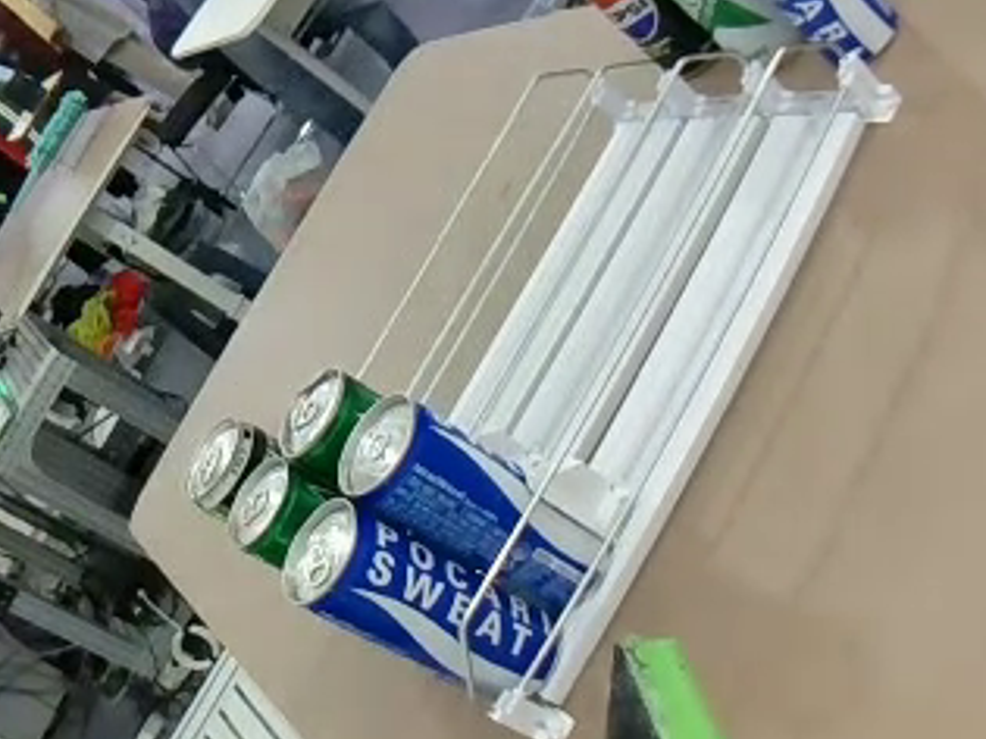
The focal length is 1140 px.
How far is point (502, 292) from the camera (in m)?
0.771
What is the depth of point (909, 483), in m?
0.426
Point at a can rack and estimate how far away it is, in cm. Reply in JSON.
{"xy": [605, 377], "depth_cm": 62.0}
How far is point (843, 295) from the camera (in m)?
0.508
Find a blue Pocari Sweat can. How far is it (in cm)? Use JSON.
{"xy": [411, 468], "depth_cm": 48.3}
